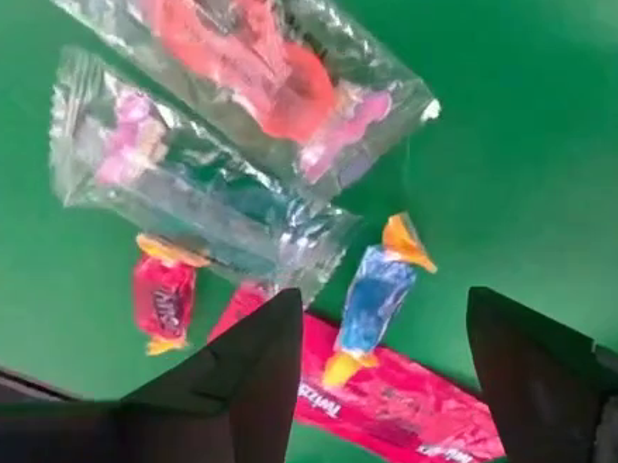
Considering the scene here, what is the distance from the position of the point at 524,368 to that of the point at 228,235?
0.078m

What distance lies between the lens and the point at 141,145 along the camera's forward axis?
117 millimetres

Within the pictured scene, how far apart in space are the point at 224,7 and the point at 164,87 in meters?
0.025

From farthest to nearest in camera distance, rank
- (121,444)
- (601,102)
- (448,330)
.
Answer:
(448,330), (601,102), (121,444)

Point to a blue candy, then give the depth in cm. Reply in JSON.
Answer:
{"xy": [375, 297], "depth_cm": 12.8}

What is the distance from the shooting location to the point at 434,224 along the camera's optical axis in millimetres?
116

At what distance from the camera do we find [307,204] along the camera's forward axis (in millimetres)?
120

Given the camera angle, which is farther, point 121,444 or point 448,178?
point 448,178

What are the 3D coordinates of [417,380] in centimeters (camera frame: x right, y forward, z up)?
(3.7, 15.3, -5.1)

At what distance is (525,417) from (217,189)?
8.6 cm

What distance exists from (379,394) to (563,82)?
0.386 ft

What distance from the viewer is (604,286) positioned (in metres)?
0.115

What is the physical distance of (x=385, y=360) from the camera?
0.491ft

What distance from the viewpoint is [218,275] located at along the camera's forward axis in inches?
5.52

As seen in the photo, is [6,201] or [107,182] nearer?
[107,182]

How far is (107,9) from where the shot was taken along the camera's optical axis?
101 millimetres

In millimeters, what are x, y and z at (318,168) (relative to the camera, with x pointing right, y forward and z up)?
(3, 113, 16)

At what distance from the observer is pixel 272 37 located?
9.6cm
